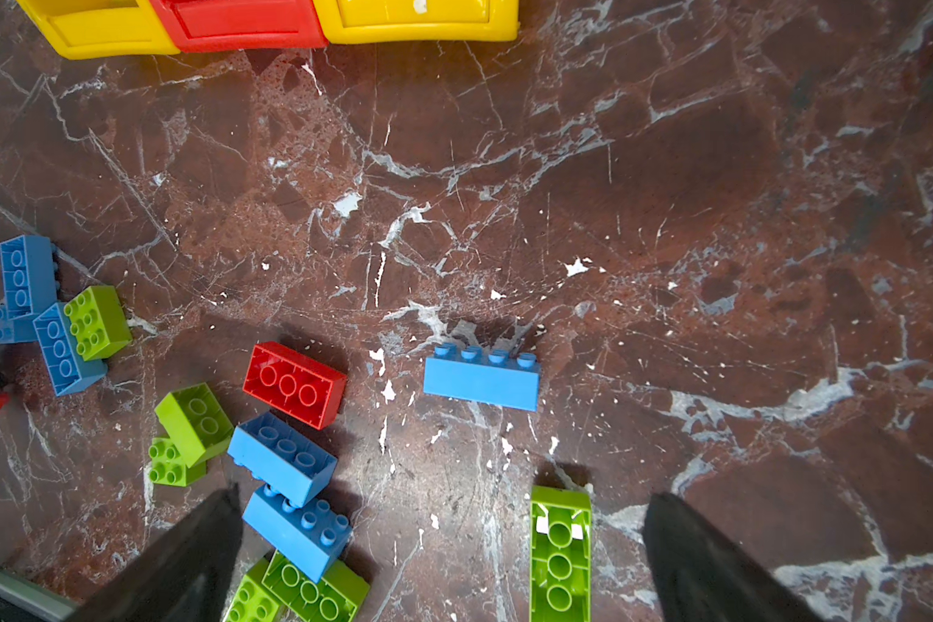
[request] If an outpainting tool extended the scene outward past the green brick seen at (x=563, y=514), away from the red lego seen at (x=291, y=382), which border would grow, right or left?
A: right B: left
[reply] A: right
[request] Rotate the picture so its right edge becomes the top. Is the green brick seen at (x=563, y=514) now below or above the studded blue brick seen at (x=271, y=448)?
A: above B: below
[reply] A: above
